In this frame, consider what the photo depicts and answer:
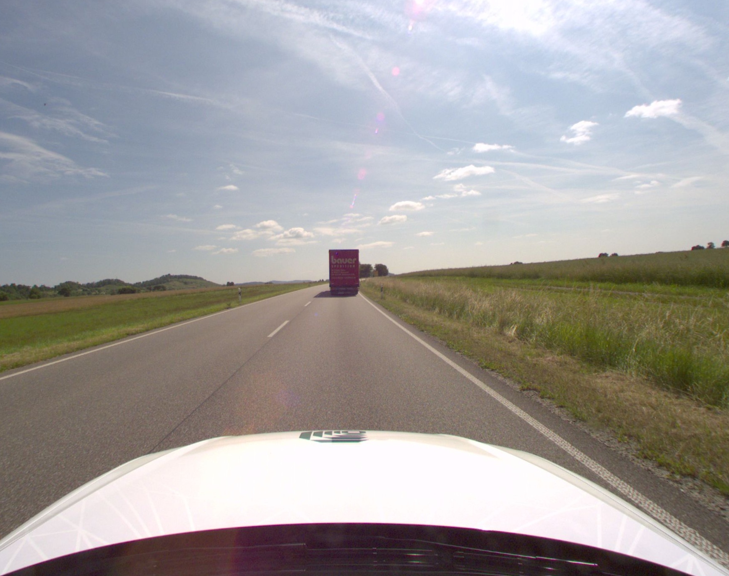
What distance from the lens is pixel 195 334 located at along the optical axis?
443 inches

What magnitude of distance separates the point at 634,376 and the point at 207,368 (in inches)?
263

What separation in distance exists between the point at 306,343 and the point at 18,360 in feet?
19.5

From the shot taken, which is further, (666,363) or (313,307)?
(313,307)

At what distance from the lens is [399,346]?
9.17 meters

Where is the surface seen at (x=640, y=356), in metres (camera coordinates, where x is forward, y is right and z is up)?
(6.48, 4.05, -0.99)

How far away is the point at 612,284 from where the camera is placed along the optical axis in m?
19.7

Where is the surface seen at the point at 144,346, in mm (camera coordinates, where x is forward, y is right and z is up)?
(9468, -5383, -1403)

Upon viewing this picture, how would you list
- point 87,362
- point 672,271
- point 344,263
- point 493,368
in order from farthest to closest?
point 344,263 → point 672,271 → point 87,362 → point 493,368

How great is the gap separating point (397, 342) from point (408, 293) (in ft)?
54.3

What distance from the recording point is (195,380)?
5.97 m

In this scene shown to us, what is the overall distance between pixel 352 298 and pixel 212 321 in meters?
16.3

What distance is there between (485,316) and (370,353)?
5775 millimetres

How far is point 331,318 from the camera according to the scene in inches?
602

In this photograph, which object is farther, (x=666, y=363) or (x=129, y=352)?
(x=129, y=352)

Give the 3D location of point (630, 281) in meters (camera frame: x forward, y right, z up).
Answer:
(20.33, 12.33, 0.34)

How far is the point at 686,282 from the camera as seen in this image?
17168 mm

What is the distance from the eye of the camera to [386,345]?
9.17 metres

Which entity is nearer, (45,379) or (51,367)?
(45,379)

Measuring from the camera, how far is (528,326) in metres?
10.0

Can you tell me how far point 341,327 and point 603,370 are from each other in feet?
23.6

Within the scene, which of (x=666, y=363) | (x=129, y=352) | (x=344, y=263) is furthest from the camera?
(x=344, y=263)

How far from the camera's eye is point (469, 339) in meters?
10.0
